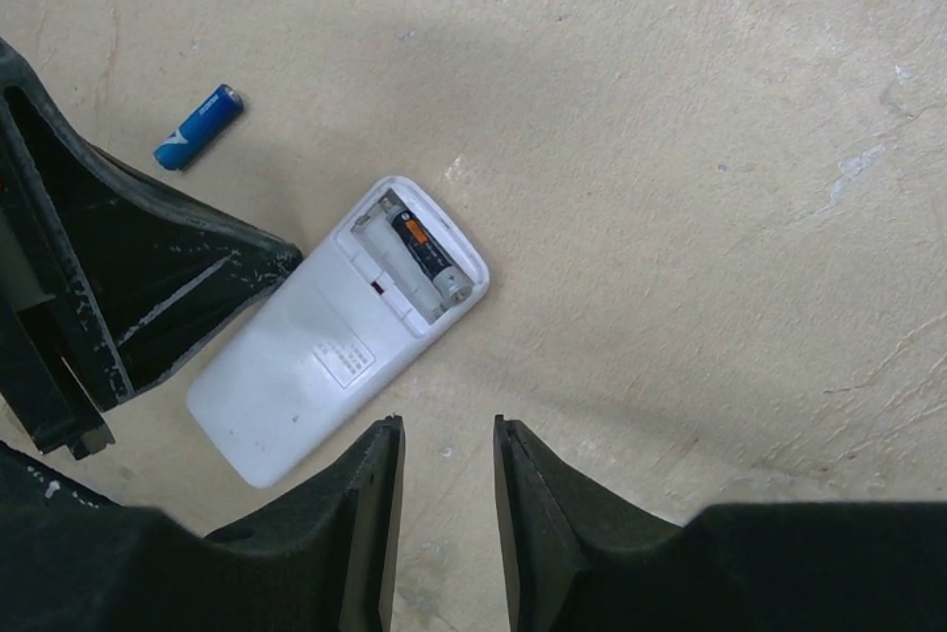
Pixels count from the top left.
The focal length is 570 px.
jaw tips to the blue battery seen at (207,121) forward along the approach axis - 5.0 in.
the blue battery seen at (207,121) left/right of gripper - Left.
